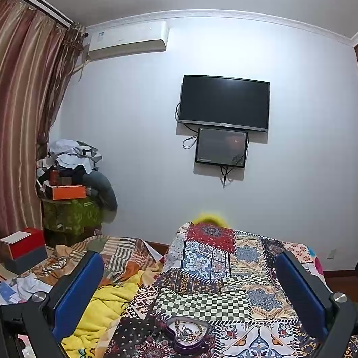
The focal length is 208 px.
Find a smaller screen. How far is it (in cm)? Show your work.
Position in the image: (221, 147)
Opposite edges: (196, 144), (246, 151)
Span in the image = √((246 − 196)² + (151 − 144)²) = 50 px
Actual span ≈ 40.4 cm
Distance from the camera = focal length × actual span / span in the image = 208 × 40.4 / 50 = 168.1 cm
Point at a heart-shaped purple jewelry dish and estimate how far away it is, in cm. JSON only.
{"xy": [187, 334], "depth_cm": 38.8}
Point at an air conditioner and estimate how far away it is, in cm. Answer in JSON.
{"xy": [128, 40], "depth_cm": 151.2}
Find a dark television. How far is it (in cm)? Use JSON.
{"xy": [224, 102], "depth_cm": 154.5}
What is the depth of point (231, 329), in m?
0.42
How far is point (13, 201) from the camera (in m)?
1.25
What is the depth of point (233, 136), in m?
1.57
